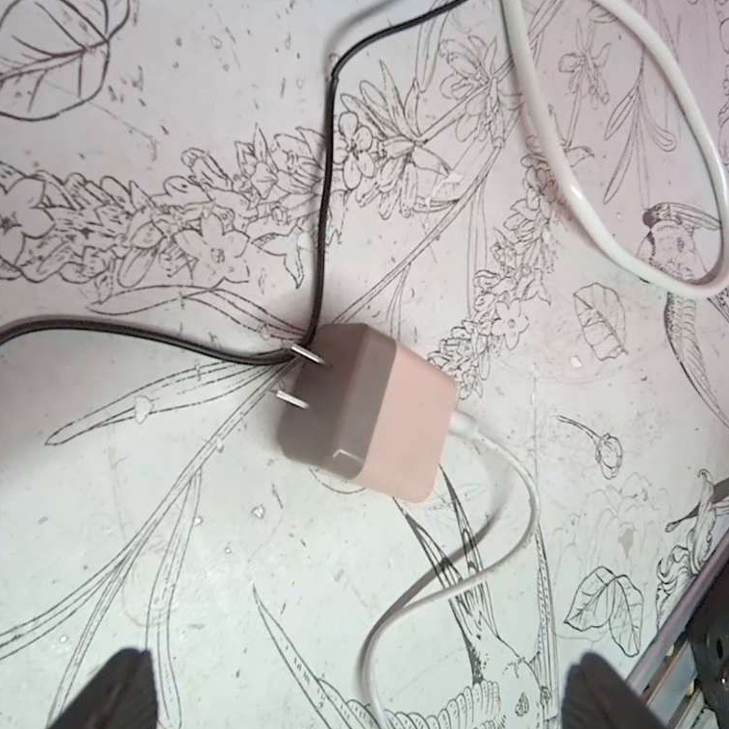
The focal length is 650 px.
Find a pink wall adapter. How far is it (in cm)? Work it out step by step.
Position in the image: (371, 399)
Endpoints: (296, 379), (445, 437)
Size in the image = sqrt((445 - 296)^2 + (437 - 379)^2) = 160 px
Actual size ≈ 4.9 cm
Distance = focal length * actual size / size in the image = 650 * 4.9 / 160 = 19.9 cm
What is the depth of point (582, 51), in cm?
30.3
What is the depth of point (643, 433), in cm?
32.7
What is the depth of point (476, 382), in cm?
25.3
